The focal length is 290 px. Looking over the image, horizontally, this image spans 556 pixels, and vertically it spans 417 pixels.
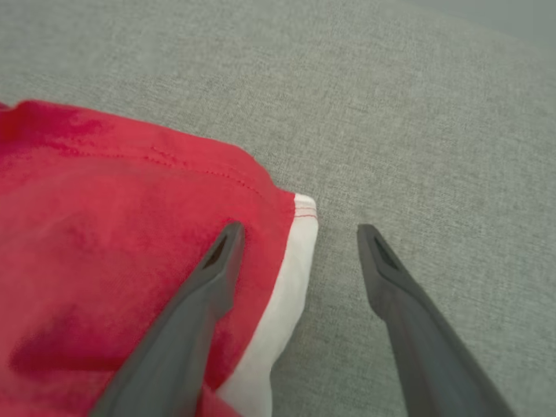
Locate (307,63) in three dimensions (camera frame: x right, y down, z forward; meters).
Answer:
(0.016, -0.080, 0.156)

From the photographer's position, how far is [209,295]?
7.7cm

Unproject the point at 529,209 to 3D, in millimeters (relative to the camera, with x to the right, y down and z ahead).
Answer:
(123, 1, 132)

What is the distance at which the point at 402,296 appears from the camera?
2.89 inches

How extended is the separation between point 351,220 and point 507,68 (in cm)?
14.3

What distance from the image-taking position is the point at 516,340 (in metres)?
0.117

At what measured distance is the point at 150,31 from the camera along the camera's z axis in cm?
16.3

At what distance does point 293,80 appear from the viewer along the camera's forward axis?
5.98 inches

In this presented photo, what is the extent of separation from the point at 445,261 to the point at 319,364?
7.1 cm

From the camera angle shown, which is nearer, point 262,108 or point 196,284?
point 196,284

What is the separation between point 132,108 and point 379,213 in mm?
134

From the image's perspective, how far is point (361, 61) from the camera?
157 millimetres

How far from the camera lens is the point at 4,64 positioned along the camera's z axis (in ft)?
0.516

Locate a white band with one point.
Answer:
[289, 278]

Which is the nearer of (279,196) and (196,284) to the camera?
(196,284)

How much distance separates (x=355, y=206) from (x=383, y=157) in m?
0.030

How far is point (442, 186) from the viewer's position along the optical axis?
135mm

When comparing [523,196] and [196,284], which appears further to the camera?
[523,196]
